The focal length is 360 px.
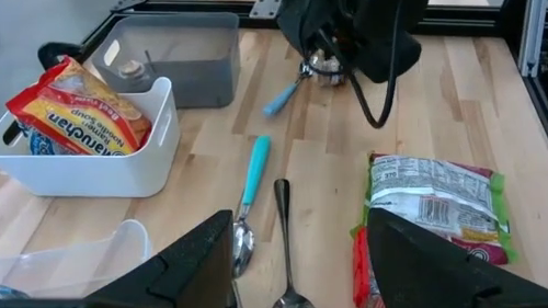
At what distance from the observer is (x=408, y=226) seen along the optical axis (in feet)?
0.299

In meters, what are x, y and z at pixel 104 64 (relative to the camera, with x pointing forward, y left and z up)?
(0.501, 0.241, 0.128)

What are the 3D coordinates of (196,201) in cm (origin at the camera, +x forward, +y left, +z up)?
(41.8, 9.2, -5.6)

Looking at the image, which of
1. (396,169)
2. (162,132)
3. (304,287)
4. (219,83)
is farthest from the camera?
(219,83)

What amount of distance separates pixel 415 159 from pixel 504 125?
0.181 m

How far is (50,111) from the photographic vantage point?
37.2 centimetres

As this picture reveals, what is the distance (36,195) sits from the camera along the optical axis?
437mm

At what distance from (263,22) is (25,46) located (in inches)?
100.89

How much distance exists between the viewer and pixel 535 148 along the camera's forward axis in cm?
44.3

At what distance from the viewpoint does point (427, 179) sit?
0.359 m

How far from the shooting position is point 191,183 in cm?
43.7

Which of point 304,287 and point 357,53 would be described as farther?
point 357,53

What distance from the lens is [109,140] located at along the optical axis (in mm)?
411

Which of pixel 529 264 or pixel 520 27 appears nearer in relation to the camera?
pixel 529 264

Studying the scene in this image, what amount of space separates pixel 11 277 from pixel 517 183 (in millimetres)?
569

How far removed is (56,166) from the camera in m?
0.376

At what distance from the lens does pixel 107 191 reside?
1.353 feet

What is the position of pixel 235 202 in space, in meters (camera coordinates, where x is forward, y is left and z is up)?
(0.414, 0.045, -0.056)

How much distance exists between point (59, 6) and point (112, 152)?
319.4 centimetres

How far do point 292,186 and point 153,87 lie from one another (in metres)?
0.224

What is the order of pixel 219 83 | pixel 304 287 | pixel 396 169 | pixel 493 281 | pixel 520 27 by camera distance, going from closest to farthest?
pixel 493 281, pixel 304 287, pixel 396 169, pixel 219 83, pixel 520 27

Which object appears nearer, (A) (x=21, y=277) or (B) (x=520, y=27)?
(A) (x=21, y=277)

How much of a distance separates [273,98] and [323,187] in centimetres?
18.1
